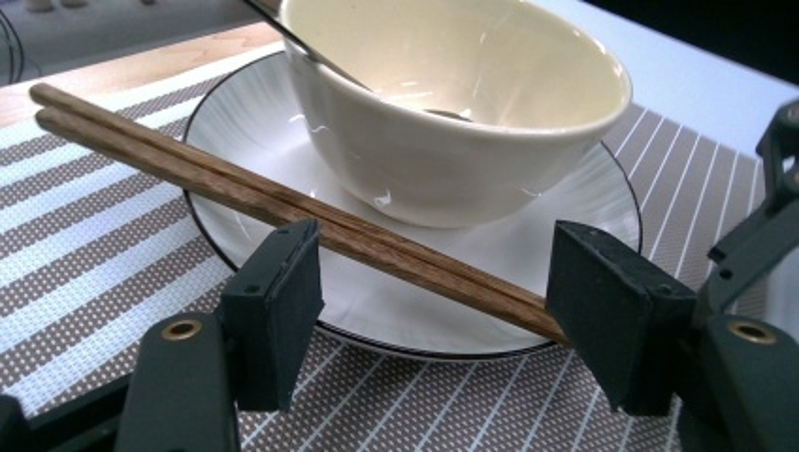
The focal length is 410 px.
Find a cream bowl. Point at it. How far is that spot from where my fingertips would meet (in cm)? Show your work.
Where the fingertips would meet: pixel (433, 253), depth ≈ 11.4 cm
Cream bowl: pixel (483, 61), depth ≈ 19.2 cm
Forward = object depth - fingertip depth = 19.2 - 11.4 = 7.8 cm
Right of the fingertips ≈ 3.0 cm
Down from the fingertips ≈ -8.5 cm
Straight-line distance = √(forward² + right² + down²) = √(7.8² + 3.0² + (-8.5)²) = 11.9 cm
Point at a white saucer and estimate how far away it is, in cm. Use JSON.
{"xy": [383, 315], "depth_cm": 13.3}
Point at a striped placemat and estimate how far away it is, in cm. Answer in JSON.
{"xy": [110, 262], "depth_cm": 14.1}
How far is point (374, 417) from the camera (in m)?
0.123
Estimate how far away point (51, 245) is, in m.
0.141
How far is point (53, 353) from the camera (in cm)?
11.9
